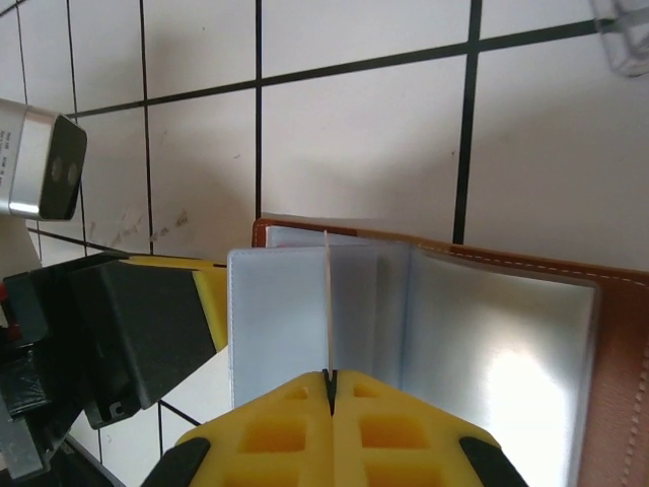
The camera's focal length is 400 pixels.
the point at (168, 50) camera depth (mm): 227
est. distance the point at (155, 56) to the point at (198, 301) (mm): 161
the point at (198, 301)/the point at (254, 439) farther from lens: point at (198, 301)
